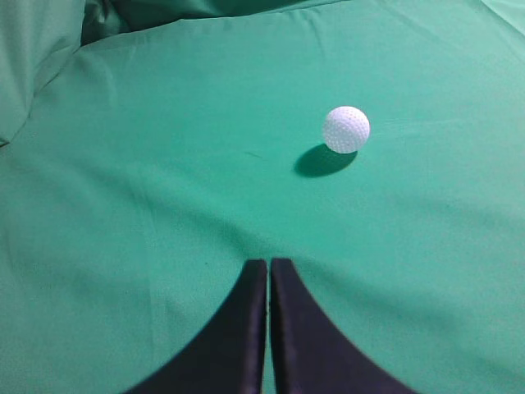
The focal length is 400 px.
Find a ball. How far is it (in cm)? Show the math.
Pixel: (347, 126)
Edge pixels: (346, 106), (346, 153)
Size in the image = 153 - 106 = 47 px
Physical size ≈ 3.7 cm
Distance from the camera = focal length * physical size / size in the image = 400 * 3.7 / 47 = 31.5 cm
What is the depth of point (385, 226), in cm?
28.9
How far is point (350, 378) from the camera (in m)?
0.06
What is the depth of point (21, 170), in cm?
36.4
